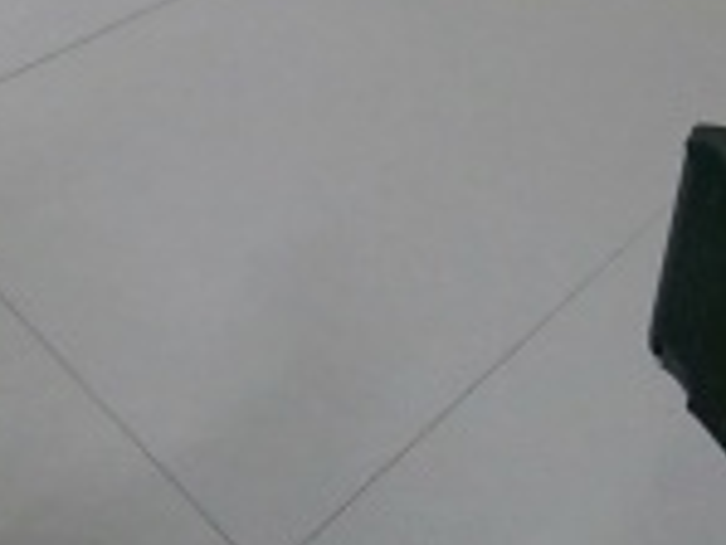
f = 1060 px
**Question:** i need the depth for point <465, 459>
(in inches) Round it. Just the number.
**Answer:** 6

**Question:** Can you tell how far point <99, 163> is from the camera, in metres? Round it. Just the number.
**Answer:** 0.17

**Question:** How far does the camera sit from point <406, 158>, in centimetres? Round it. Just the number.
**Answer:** 19

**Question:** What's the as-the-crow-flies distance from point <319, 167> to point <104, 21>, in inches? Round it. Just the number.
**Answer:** 2

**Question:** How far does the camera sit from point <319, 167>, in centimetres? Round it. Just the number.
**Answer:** 18

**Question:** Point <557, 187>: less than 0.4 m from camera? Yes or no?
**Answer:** Yes

